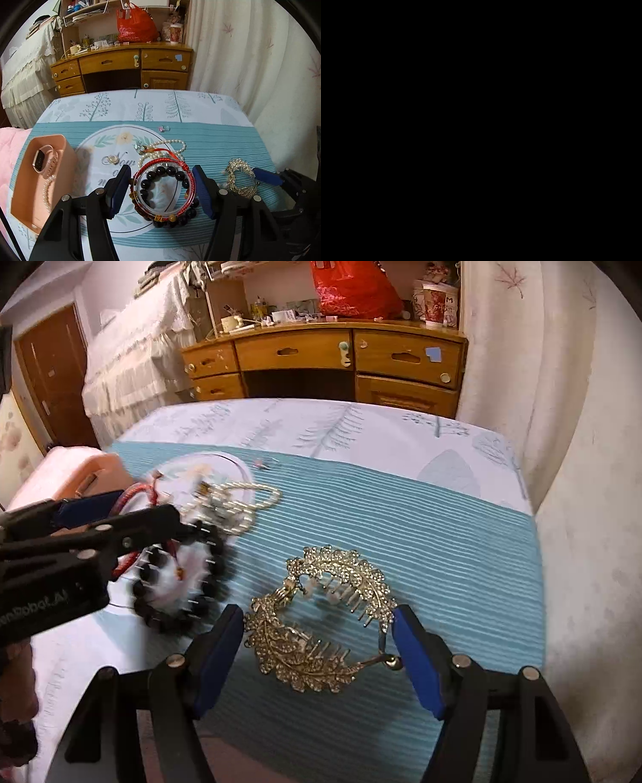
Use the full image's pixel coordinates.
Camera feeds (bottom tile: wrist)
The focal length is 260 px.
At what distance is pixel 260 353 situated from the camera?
834mm

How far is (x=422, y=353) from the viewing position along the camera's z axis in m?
0.62

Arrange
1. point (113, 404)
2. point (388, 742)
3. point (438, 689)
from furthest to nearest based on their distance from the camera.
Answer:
point (113, 404) → point (388, 742) → point (438, 689)

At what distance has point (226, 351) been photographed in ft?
2.86

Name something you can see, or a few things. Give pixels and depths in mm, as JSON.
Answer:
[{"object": "gold hair comb", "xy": [321, 625], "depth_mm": 138}]

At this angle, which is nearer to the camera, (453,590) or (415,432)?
(453,590)

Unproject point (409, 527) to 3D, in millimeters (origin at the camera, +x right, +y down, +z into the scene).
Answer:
(63, 4, 179)

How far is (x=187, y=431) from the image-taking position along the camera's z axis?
1.108 ft

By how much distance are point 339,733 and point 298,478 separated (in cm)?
19.5

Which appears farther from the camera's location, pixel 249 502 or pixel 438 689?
pixel 249 502

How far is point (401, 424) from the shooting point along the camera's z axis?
281mm

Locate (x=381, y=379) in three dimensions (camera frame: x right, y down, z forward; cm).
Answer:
(19.5, -46.4, 74.8)

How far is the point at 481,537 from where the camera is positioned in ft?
0.55

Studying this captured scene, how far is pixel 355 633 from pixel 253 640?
0.06m

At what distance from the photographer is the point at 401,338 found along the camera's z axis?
24.20 inches

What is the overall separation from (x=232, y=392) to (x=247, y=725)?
120.3 cm

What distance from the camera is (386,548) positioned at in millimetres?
170

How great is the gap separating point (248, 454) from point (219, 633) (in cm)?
21.6
